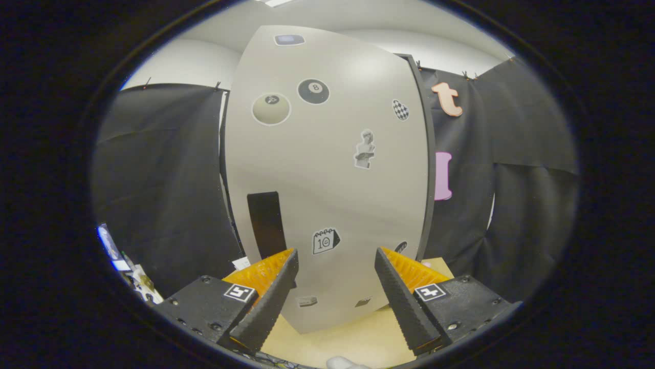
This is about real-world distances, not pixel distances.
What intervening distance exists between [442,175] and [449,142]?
216 mm

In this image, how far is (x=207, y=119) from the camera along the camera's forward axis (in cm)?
78.3

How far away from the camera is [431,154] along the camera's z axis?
12.02 inches

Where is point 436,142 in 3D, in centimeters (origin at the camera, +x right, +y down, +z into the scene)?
(54.7, -29.5, 72.5)

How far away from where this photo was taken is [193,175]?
29.09 inches

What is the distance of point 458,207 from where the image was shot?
761mm

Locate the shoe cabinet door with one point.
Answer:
(327, 168)

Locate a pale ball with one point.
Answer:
(271, 108)

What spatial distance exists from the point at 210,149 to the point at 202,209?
17.13 inches

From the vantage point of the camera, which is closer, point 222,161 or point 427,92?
point 427,92

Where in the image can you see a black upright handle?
(266,223)

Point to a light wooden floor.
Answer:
[353, 333]

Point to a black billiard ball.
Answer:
(314, 91)

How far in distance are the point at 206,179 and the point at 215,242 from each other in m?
0.46

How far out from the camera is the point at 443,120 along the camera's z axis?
0.69m

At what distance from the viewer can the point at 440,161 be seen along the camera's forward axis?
0.73m

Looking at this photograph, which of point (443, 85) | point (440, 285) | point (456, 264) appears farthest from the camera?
point (456, 264)

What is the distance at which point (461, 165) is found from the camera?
0.71 meters

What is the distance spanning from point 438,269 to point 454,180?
0.56 metres

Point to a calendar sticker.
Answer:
(326, 240)

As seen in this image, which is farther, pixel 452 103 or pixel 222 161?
pixel 222 161

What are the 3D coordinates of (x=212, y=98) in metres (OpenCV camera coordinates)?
(-0.858, -0.763, 0.776)

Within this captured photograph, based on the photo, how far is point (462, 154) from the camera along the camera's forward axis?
0.70 meters
